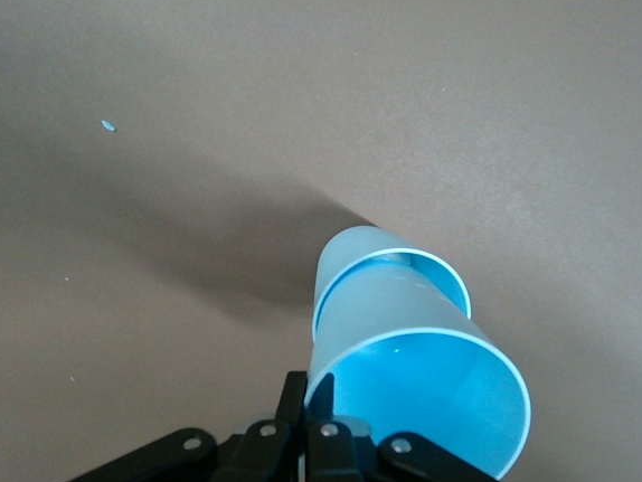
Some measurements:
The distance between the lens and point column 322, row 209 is 0.264 metres.
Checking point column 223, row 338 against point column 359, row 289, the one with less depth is point column 359, row 289.
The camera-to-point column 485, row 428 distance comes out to 0.151 metres.
